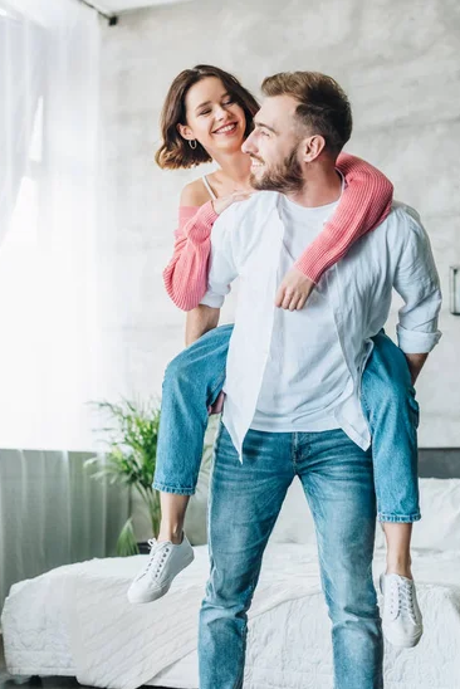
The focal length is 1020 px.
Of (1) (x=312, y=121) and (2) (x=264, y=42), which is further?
(2) (x=264, y=42)

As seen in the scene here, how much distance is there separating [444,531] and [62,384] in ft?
7.70

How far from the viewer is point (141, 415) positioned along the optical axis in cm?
561

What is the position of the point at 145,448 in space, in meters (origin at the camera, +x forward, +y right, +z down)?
(5.48, -0.45, 0.56)

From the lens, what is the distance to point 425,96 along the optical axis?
552 cm

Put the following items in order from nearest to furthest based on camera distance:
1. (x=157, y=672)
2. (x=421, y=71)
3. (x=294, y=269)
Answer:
(x=294, y=269) → (x=157, y=672) → (x=421, y=71)

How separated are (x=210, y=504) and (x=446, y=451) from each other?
3082 mm

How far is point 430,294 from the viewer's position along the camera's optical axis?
240 cm

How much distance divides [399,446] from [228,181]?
1060 millimetres

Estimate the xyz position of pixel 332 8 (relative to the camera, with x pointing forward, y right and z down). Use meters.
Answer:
(5.79, 0.58, -1.90)

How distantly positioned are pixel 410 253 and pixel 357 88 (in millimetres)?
3620

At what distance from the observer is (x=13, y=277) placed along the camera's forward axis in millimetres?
5489

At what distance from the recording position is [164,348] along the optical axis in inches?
239

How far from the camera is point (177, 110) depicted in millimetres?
2940

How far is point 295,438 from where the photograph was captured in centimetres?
233

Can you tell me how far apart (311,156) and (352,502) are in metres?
0.79

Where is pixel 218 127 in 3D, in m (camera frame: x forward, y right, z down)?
(2.84, -0.03, -0.60)

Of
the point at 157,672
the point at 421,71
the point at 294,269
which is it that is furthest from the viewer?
the point at 421,71

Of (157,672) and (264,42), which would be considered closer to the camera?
(157,672)

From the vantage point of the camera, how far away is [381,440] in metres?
2.27

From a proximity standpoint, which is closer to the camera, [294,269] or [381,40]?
[294,269]

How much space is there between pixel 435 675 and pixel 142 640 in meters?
1.09

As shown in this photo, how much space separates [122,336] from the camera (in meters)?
6.20
